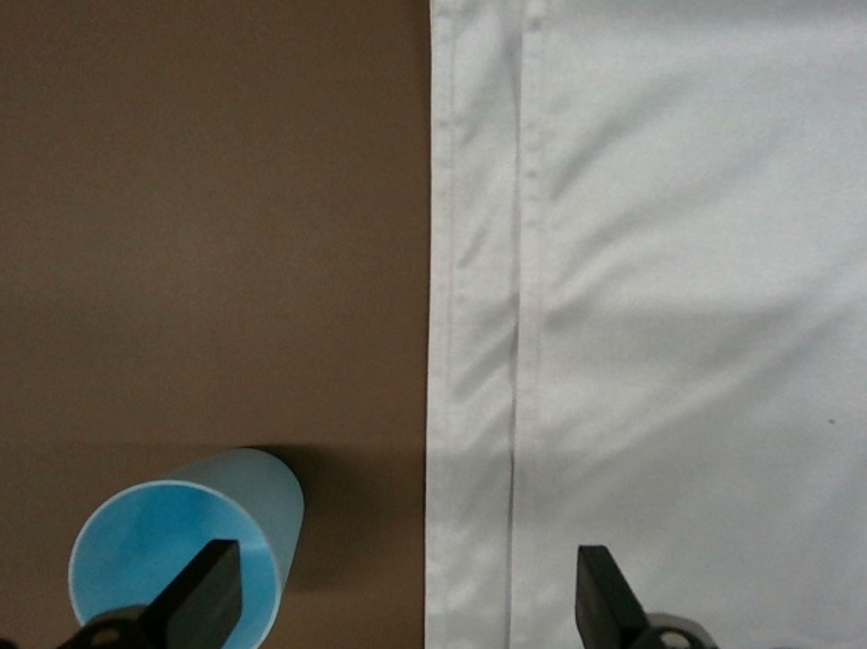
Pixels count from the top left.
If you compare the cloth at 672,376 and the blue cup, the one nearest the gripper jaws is the blue cup.
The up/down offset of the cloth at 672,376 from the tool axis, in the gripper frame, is 4.1 cm up.
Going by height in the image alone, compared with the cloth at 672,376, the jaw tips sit lower.
